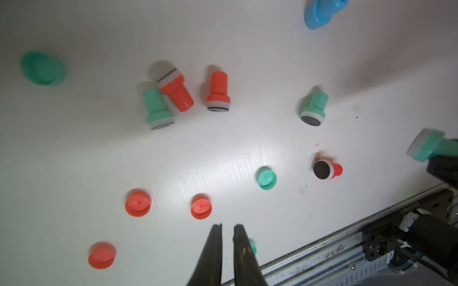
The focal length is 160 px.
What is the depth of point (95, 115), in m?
0.159
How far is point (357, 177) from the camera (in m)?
0.253
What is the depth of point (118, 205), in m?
0.184
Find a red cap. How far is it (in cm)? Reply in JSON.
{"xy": [139, 201], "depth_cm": 18.7}
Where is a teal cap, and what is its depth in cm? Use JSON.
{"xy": [266, 177], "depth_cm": 21.5}
